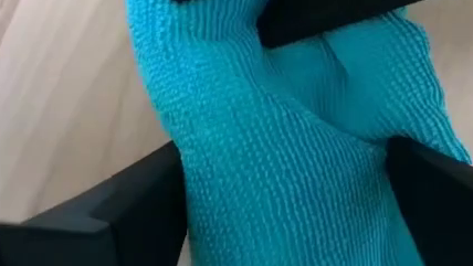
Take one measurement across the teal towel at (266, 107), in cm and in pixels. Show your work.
Actual size ≈ 7.1 cm
Endpoints: (169, 133), (430, 64)
Size in pixels = sqrt((430 - 169)^2 + (133 - 64)^2) = 270 px
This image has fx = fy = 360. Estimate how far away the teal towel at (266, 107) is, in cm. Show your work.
Depth = focal length * actual size / size in pixels = 360 * 7.1 / 270 = 9.5 cm
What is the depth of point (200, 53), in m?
0.087
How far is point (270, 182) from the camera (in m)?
0.088
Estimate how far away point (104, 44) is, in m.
0.103
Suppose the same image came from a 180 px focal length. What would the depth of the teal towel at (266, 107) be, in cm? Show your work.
Depth = focal length * actual size / size in pixels = 180 * 7.1 / 270 = 4.7 cm
